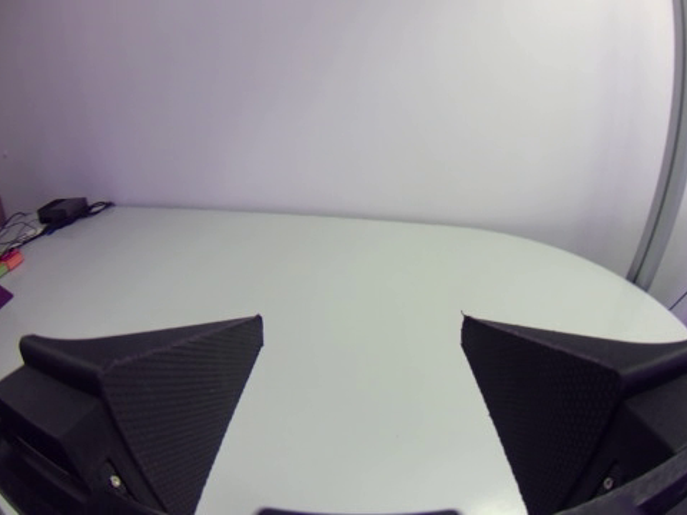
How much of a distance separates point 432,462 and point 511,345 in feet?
0.862

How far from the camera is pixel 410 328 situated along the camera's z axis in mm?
446

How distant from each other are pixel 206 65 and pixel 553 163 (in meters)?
0.888

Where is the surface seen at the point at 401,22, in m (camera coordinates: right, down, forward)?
(0.114, -0.498, 0.552)

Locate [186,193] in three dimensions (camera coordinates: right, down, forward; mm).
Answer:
(-459, -179, 861)

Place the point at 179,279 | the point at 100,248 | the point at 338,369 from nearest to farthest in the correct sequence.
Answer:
1. the point at 338,369
2. the point at 179,279
3. the point at 100,248

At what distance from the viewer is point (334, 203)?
79.7 centimetres

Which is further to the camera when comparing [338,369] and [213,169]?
[213,169]

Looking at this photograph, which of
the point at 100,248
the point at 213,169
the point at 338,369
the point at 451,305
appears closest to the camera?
the point at 338,369

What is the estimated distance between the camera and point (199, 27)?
2.011 ft

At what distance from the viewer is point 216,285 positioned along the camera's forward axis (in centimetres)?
54.2

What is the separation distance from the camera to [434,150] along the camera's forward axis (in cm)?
68.5

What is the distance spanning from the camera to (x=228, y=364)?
87 millimetres

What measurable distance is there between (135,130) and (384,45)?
2.466ft

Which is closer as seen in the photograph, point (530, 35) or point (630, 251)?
point (530, 35)

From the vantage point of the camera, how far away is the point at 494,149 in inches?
25.74

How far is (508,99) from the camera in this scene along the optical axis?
0.589 metres

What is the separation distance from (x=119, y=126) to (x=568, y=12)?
4.168ft

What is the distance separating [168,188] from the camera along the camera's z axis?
86.3cm

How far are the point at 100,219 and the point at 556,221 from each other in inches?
52.59

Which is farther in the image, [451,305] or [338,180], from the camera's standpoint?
[338,180]

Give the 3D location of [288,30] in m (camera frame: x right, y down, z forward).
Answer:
(-0.135, -0.507, 0.599)

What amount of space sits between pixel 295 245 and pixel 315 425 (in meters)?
0.415
